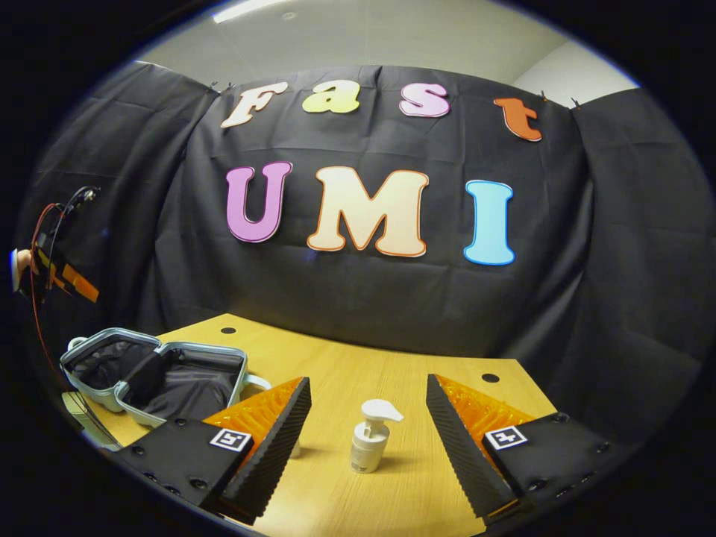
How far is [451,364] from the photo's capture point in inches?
26.64

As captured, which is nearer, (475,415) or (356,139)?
(475,415)

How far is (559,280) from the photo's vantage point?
62.1cm

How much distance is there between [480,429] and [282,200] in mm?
854

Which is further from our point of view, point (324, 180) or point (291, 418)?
point (324, 180)

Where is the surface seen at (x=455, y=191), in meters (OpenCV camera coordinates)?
(0.314, -0.290, 0.699)

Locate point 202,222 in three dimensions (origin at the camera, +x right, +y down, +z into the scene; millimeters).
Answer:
(-671, -227, 856)

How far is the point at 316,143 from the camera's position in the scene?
0.771 meters

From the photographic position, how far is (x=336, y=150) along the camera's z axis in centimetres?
76.3

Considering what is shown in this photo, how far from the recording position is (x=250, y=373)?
1.768 ft

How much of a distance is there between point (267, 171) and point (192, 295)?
0.710m

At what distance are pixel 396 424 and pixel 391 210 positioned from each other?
0.668m

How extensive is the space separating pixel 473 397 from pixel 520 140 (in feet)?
3.375

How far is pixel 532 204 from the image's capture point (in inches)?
25.22

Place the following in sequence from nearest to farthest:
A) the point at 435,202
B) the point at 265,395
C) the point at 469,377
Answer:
1. the point at 265,395
2. the point at 469,377
3. the point at 435,202

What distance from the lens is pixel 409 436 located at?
0.361 m

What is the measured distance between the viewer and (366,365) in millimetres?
656

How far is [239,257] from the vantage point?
0.837m

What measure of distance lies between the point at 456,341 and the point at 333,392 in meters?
0.451

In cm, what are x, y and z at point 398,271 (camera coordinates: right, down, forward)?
(12.6, 0.9, 73.0)

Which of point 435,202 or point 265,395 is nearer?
point 265,395

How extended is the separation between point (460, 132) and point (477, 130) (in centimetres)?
7.7

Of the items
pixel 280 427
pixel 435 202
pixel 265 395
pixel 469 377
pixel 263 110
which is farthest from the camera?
pixel 263 110
